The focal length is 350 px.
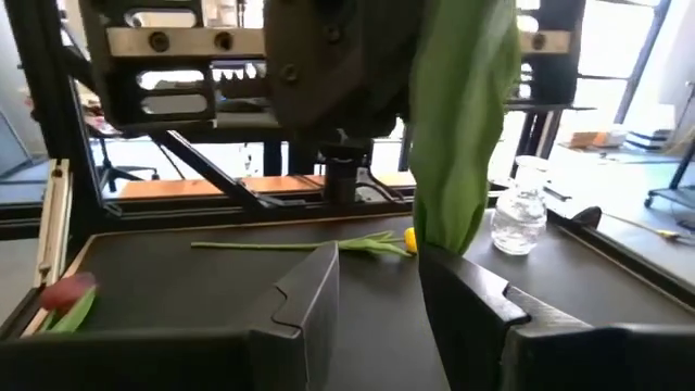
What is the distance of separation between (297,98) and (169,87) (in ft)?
0.17

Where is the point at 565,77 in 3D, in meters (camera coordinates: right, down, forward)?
(0.087, -0.049, 0.145)

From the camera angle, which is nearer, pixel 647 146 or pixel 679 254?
pixel 679 254

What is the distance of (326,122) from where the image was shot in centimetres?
10.6

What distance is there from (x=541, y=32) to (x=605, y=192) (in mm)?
3754

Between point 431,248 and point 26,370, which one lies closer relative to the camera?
point 26,370

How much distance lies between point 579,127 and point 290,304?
5.00 m

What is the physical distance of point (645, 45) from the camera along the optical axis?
151.12 inches

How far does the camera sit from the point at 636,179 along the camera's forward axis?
3547mm

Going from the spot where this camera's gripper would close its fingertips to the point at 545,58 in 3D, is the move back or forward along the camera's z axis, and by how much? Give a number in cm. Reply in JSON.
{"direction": "forward", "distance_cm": 3.4}

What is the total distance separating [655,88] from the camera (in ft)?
12.92

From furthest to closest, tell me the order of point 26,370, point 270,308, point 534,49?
point 534,49 → point 270,308 → point 26,370

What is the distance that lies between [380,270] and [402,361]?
14.1 cm

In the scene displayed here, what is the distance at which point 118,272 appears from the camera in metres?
0.41

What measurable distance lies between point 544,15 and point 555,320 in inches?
5.23

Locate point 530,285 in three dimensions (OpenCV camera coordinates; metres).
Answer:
(0.226, 0.115, 0.453)

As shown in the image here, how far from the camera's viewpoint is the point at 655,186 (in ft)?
11.20

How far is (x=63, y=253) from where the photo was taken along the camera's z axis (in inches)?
16.14

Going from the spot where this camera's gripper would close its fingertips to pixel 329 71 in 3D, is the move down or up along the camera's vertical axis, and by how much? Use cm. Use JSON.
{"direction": "up", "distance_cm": 5.3}

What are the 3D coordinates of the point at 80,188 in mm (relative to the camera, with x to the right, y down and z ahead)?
(-353, -9, 450)

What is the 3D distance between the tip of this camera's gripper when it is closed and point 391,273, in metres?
0.36

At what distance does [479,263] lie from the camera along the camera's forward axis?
493 mm

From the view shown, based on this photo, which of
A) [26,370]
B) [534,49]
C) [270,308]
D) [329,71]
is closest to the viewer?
[26,370]

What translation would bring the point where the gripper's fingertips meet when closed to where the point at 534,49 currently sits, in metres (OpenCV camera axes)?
(0.063, -0.078, 0.034)

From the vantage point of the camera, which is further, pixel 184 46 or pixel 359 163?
pixel 359 163

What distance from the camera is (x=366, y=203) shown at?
0.59m

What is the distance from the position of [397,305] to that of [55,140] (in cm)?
45.3
